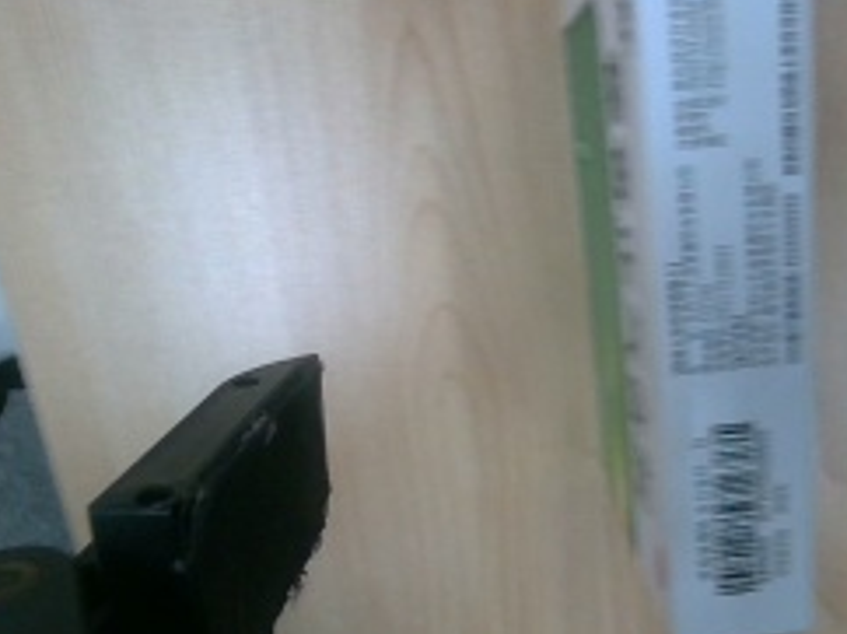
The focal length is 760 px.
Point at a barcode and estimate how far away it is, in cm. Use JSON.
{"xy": [733, 544], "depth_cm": 14.8}
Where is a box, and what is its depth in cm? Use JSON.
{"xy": [687, 36], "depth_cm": 12.1}
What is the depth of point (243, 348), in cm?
22.7
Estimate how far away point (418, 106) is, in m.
0.210
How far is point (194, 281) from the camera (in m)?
0.220
